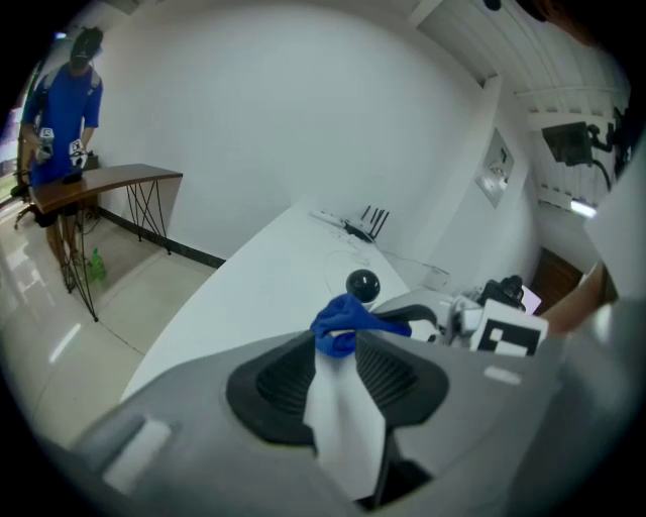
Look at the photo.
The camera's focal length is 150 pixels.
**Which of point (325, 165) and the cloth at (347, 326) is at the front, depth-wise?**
the cloth at (347, 326)

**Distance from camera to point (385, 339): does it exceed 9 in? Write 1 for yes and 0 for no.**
0

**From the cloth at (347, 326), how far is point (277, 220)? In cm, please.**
56.7 cm

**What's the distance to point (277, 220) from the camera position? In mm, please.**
619 mm

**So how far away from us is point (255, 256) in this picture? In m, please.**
0.349 m

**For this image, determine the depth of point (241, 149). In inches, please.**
32.0 in

